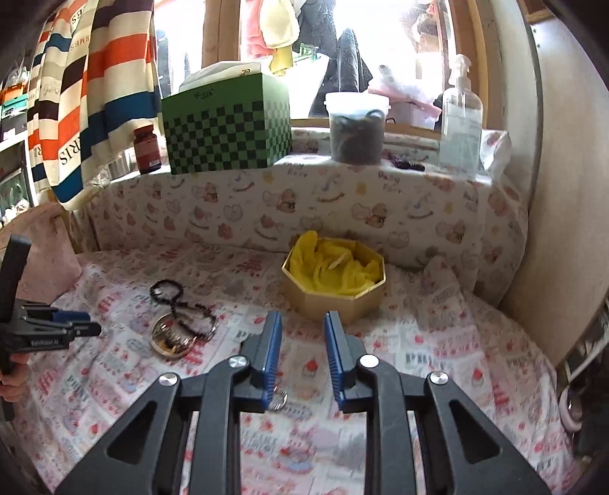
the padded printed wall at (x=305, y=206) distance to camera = 32.8 cm.
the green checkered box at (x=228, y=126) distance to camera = 26.0 cm.
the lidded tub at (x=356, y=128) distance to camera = 27.3 cm.
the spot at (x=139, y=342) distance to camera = 20.5 cm.
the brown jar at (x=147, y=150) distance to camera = 35.5 cm.
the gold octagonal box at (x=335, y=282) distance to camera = 28.3 cm.
